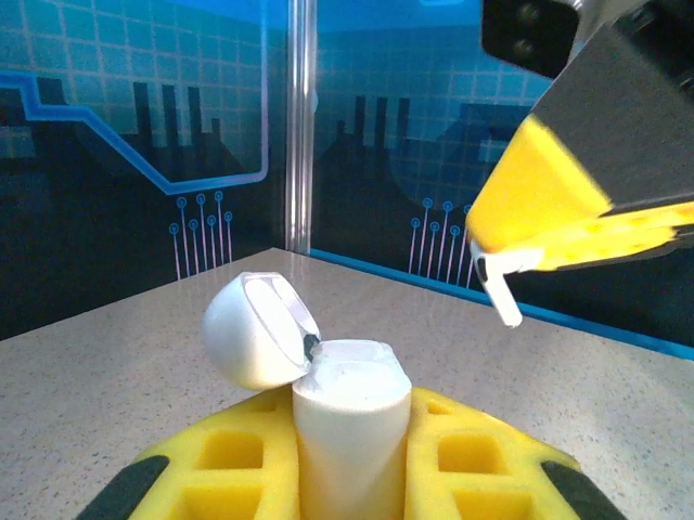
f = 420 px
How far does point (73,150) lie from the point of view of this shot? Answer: 51.4cm
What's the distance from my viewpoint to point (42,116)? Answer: 48.0cm
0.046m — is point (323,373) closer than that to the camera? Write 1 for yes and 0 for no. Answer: 0
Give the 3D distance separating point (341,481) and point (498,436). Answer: 2.6cm
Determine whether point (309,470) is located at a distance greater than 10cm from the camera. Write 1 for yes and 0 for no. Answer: 0
